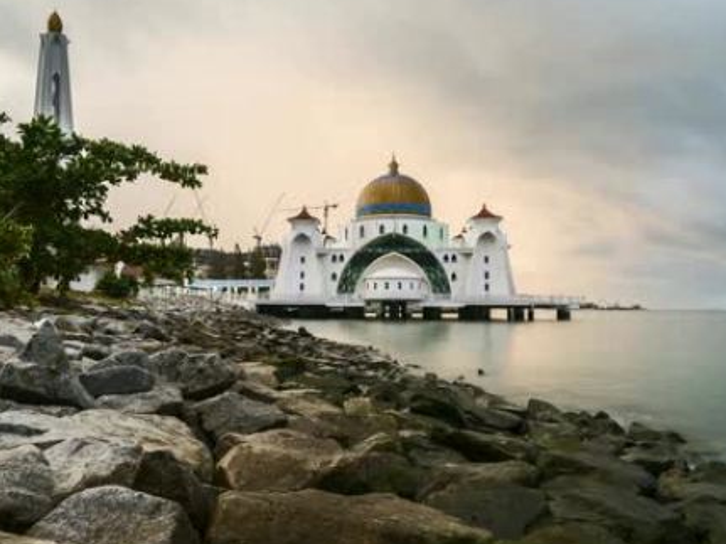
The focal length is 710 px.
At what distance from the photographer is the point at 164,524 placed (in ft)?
7.81

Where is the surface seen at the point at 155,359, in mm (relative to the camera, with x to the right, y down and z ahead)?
(-1827, 773, 6145)

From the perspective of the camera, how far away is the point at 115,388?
16.3 ft

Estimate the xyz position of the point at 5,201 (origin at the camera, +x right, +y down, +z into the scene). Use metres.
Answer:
(-6.43, -1.27, 12.39)

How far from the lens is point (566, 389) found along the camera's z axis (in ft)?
60.9

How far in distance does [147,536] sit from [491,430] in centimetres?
636

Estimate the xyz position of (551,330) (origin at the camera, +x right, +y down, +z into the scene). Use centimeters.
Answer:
(1559, 491, 5994)

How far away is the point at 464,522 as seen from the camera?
3.44 metres

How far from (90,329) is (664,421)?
10497mm

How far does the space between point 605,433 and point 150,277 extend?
8020 millimetres

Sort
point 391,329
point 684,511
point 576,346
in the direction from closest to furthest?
point 684,511, point 576,346, point 391,329

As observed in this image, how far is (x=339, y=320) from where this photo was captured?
77.9m

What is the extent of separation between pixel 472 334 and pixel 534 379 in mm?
29412

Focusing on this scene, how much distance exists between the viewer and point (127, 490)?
8.07 ft

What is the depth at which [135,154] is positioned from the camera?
12577 mm

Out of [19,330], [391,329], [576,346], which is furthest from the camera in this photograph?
[391,329]

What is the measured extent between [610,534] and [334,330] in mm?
46334

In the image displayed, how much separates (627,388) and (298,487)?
1761 cm

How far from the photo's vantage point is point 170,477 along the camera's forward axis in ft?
9.53

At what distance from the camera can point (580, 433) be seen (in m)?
8.87

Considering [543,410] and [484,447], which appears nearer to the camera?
[484,447]

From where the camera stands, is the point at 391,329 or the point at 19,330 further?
the point at 391,329

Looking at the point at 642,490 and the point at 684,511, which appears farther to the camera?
the point at 642,490
